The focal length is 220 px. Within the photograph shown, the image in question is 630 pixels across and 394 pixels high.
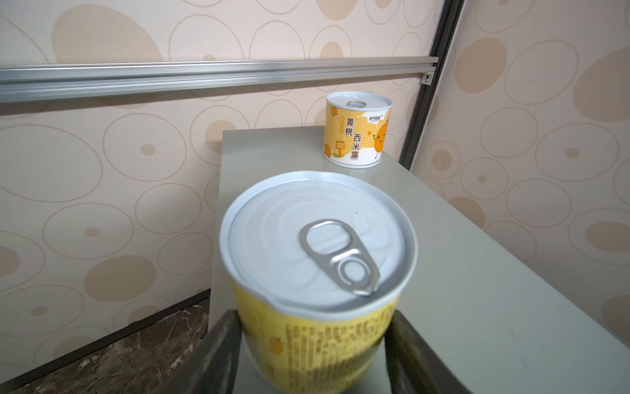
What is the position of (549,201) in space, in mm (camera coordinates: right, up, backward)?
(504, -7, -468)

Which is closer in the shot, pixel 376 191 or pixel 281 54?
pixel 376 191

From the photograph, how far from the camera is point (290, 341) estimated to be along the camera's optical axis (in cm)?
6.6

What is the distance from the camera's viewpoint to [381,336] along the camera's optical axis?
0.258 ft

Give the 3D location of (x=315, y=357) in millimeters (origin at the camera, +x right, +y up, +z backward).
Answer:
(1, -46, -68)

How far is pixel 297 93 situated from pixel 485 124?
0.456 metres

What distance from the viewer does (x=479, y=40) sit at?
0.495 m

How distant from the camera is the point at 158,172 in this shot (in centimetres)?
36.9

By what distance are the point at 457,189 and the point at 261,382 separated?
68.9 centimetres

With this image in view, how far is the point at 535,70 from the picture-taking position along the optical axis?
1.429 feet

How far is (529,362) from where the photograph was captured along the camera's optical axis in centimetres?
10.9

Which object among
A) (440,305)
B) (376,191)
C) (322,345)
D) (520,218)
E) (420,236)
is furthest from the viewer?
(520,218)

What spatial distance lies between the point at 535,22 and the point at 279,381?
666mm

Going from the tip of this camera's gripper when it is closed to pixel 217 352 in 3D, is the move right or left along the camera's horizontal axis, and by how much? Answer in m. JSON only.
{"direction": "left", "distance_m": 0.030}

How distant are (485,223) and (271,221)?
686mm

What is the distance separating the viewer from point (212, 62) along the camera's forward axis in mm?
316

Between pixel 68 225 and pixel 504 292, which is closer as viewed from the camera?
pixel 504 292

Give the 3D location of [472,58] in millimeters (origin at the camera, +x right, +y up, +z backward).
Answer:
(376, 303, -516)

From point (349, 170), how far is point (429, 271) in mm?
134

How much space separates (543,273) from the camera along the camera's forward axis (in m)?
0.509

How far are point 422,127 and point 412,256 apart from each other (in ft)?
2.233

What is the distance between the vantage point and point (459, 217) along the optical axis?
0.641 ft

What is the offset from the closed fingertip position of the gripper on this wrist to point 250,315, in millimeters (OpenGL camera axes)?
(-19, 15, 22)

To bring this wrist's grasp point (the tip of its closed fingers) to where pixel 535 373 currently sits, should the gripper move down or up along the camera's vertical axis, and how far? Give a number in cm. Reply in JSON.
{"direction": "down", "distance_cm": 2.8}

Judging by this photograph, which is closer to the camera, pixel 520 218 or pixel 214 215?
pixel 214 215

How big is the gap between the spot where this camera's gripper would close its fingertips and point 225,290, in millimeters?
63

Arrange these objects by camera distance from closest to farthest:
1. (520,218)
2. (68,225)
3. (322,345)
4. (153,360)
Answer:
(322,345), (68,225), (153,360), (520,218)
